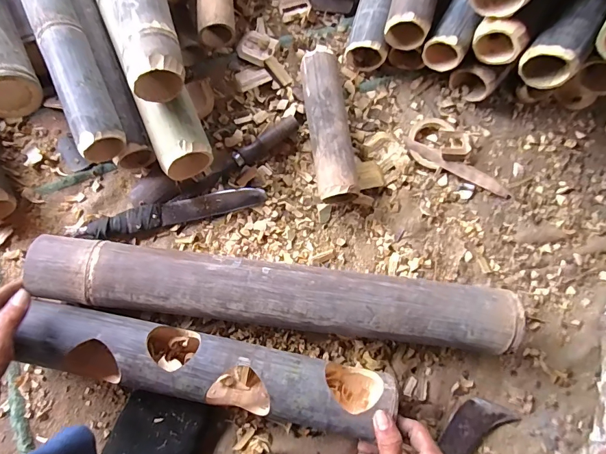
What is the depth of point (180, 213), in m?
0.565
